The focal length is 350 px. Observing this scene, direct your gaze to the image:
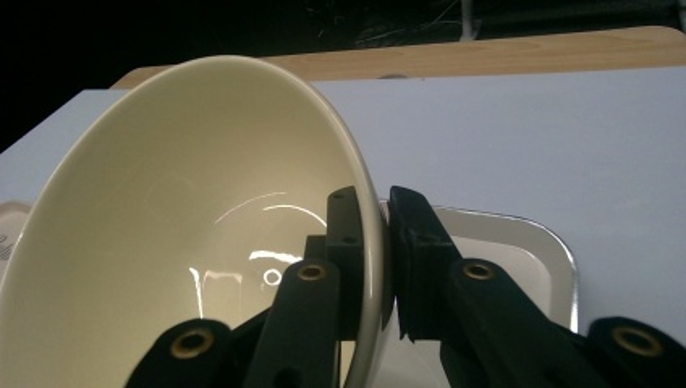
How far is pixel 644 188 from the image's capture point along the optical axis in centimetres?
20.2

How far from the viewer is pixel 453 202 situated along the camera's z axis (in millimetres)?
234

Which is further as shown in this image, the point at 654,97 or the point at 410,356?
the point at 654,97

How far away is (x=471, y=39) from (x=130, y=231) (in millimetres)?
1653

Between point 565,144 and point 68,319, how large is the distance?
0.967 feet

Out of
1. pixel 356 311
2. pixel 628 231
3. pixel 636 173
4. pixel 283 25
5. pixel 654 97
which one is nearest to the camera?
pixel 356 311

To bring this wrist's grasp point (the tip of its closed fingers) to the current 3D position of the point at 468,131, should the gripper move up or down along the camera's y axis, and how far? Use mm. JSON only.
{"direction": "up", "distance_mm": 55}

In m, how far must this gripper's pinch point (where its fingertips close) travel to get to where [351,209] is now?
0.02

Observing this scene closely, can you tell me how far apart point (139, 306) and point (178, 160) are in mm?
72

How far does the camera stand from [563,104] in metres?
0.26

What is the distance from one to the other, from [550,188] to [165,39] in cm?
144.6

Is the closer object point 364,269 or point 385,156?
point 364,269

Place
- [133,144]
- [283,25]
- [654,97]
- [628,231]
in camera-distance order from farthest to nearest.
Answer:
[283,25] > [654,97] > [628,231] > [133,144]

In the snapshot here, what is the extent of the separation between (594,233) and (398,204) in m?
0.16

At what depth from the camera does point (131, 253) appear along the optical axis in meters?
0.17

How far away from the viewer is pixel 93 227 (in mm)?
163

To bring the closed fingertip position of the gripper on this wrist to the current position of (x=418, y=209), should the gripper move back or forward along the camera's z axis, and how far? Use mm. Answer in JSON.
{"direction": "back", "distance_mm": 23}

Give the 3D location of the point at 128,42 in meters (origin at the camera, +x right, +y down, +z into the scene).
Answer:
(-0.741, -0.525, 1.210)

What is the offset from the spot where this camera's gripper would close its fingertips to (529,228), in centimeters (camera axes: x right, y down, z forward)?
(9.2, 1.2, 7.6)

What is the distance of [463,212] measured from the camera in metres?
0.20

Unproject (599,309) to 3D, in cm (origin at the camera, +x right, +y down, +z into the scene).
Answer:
(12.5, 5.6, 16.9)

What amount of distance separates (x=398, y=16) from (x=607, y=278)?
191.5cm

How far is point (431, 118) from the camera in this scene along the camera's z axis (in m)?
0.30

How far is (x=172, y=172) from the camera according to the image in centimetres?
17.2

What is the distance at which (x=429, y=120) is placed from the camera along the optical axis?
295mm

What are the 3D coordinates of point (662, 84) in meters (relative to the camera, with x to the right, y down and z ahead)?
(0.226, -0.077, 0.247)

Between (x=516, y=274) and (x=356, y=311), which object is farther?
(x=516, y=274)
